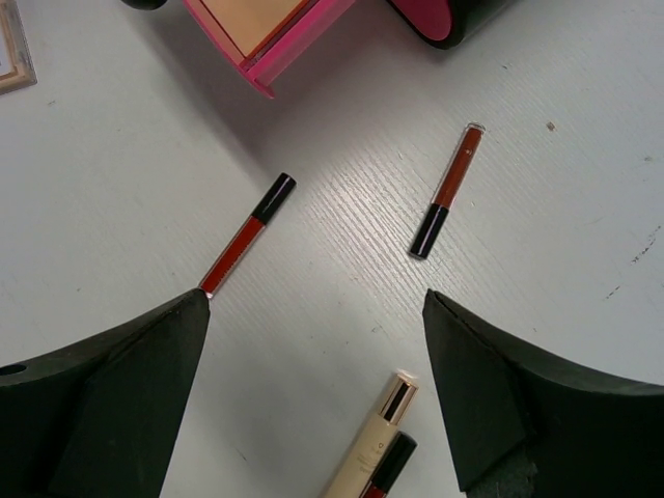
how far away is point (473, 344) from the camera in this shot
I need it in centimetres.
Roughly 9.9 cm.
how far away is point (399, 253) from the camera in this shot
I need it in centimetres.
Roughly 29.3 cm.
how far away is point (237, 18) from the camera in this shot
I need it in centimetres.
Roughly 19.2 cm.
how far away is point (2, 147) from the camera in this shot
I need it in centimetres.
Roughly 30.7 cm.
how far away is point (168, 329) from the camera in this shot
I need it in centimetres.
Roughly 11.4 cm.
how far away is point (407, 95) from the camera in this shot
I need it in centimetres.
Roughly 30.1 cm.
